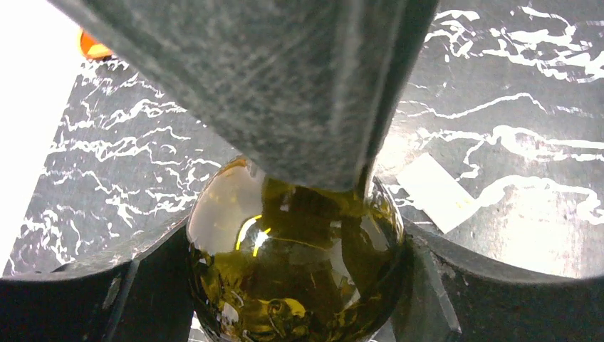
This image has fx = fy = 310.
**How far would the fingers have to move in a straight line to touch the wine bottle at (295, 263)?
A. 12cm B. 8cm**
B

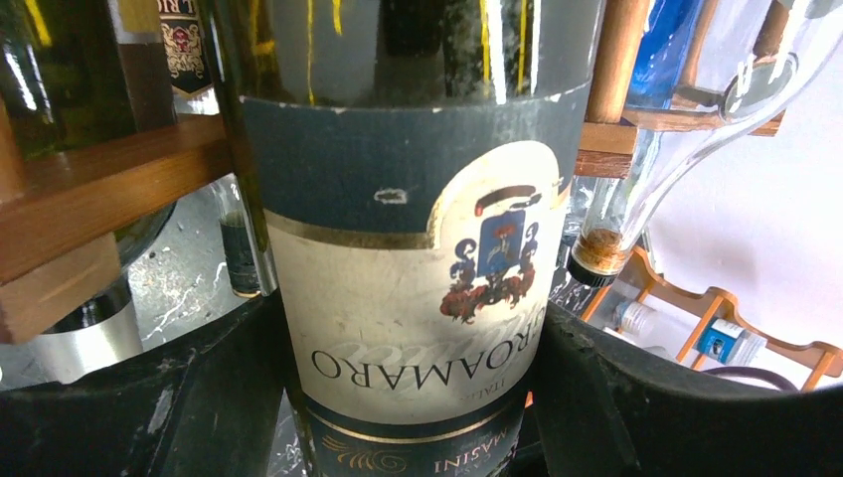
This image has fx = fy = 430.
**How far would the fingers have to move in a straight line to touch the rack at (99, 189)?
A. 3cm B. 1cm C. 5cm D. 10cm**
D

